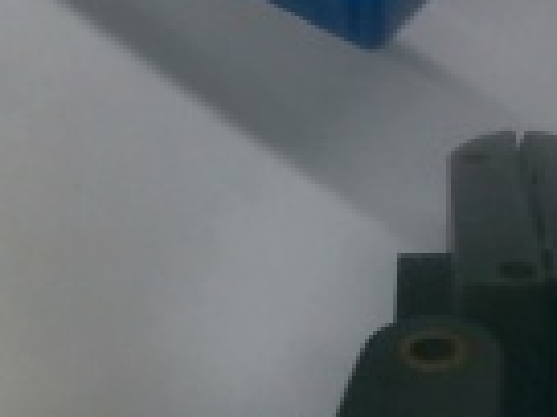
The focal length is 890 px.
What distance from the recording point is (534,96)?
0.131 m

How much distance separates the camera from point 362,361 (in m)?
0.070

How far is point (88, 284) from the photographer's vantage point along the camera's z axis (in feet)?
0.406

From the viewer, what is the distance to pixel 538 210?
85 millimetres

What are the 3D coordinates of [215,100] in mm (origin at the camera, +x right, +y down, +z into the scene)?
(-9, -16, 135)

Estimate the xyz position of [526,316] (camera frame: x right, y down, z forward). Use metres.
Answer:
(0.021, 0.009, 0.075)

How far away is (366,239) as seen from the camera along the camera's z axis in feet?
0.403

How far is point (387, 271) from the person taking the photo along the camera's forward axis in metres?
0.120

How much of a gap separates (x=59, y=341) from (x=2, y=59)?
0.046 metres

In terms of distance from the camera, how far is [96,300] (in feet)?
0.402

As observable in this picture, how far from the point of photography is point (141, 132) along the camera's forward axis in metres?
0.133

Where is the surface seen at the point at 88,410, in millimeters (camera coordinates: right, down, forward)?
(-22, 24, 116)

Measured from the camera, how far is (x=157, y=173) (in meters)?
0.130

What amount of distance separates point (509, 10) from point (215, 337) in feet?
0.225
